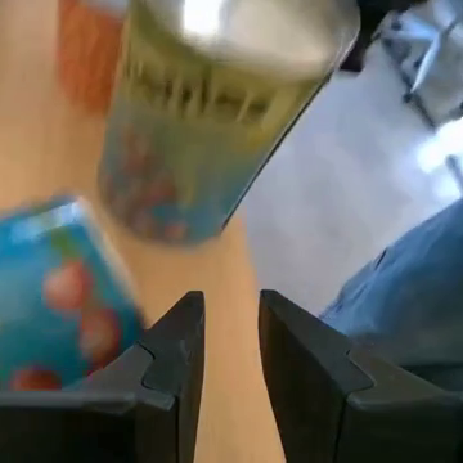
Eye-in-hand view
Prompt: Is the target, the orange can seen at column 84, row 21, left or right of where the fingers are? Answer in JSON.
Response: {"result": "left"}

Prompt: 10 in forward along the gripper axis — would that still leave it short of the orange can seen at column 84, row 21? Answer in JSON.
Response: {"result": false}

